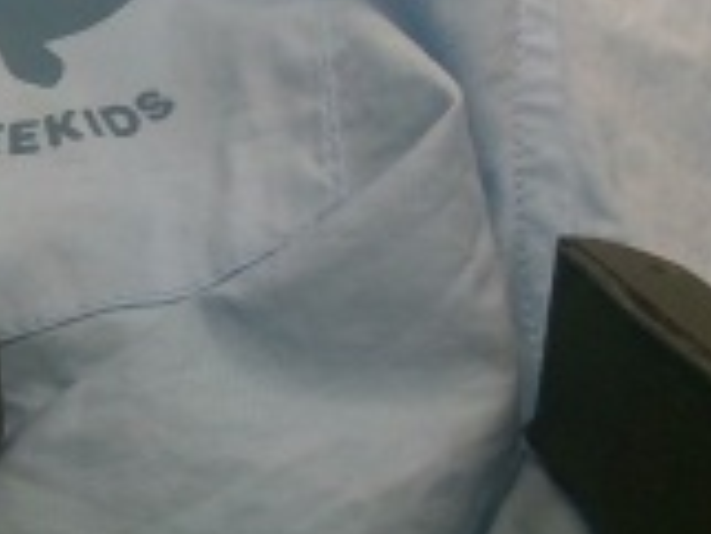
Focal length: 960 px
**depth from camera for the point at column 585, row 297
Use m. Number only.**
0.10

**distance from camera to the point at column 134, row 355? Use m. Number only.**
0.11

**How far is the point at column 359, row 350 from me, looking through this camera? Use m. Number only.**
0.11

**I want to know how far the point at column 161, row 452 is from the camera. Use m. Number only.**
0.10

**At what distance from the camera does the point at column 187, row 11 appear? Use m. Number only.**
0.16

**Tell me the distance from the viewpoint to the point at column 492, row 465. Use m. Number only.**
0.10

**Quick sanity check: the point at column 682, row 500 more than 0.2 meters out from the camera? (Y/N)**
N

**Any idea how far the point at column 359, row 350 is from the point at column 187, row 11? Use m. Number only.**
0.08

